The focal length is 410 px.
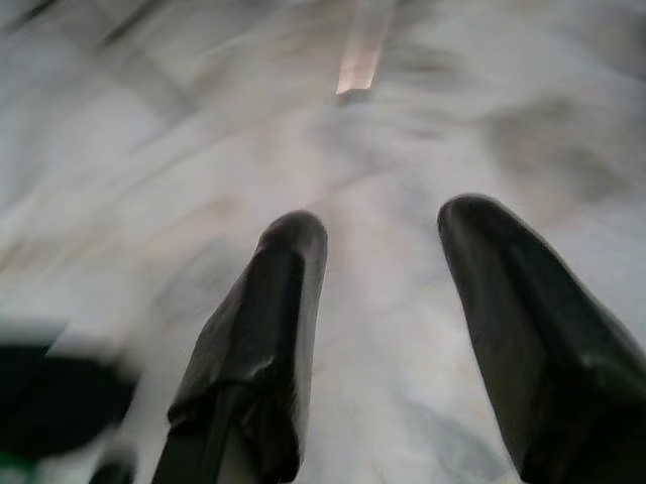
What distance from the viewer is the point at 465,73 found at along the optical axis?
0.992 meters

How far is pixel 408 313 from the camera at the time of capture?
759mm

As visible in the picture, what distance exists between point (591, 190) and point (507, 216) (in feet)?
3.055

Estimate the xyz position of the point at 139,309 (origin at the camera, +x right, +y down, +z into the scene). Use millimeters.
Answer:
(-368, 146, 800)

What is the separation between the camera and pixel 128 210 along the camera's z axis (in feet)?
2.878

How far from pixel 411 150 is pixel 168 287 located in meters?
0.593

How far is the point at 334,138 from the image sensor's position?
3.037 ft

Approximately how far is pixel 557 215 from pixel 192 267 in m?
0.759

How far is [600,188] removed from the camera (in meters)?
0.848

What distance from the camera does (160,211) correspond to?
87.1 centimetres

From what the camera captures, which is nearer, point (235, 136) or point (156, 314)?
point (156, 314)

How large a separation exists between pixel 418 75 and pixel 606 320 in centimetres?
104.0

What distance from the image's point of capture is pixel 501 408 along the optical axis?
7.4 centimetres

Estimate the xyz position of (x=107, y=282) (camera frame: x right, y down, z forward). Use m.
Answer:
(-0.444, 0.097, 0.820)

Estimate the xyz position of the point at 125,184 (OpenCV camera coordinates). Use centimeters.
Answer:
(-44.8, -11.6, 90.5)

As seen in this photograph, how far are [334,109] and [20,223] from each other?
0.750 metres

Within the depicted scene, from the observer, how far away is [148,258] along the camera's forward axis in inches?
32.76

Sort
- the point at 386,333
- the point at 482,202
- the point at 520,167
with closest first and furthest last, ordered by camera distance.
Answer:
the point at 482,202, the point at 386,333, the point at 520,167

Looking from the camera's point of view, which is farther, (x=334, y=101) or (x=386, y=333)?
(x=334, y=101)

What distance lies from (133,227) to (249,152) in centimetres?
30.0

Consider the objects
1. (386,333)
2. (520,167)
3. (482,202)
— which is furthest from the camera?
(520,167)

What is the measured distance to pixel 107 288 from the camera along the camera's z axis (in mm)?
816
